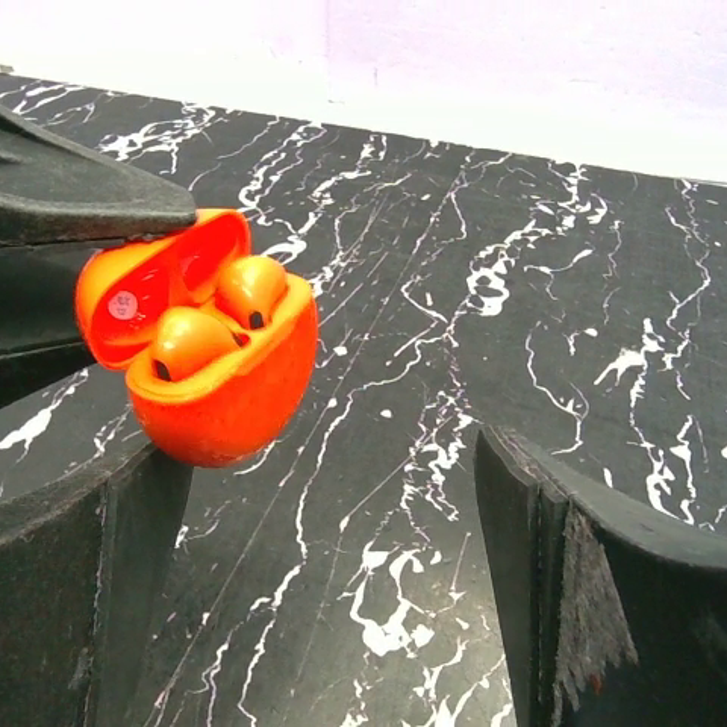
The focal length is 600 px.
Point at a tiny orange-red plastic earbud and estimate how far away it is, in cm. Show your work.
Location: (250, 288)
Edges: (234, 319), (265, 257)
Span in pixels = √((265 − 234)² + (319 − 257)²) = 69 px
True span ≈ 1.5 cm
Depth = focal length × true span ÷ span in pixels = 600 × 1.5 ÷ 69 = 13.0 cm
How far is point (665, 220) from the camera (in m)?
0.40
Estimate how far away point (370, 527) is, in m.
0.24
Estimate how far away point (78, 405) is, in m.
0.29
